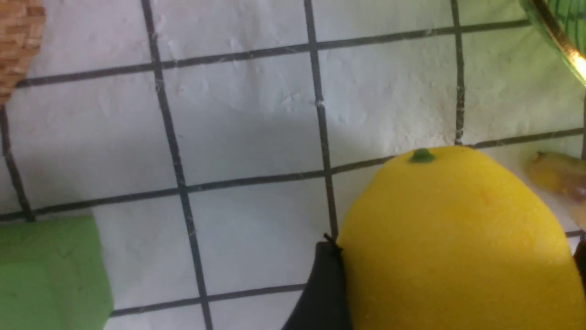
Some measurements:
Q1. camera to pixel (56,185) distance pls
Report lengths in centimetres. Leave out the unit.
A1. 13.4

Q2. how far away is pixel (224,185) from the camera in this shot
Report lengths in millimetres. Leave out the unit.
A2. 140

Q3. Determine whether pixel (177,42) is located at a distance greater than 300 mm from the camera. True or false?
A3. False

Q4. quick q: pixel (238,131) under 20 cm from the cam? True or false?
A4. True

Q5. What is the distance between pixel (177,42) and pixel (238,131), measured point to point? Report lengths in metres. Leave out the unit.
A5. 0.033

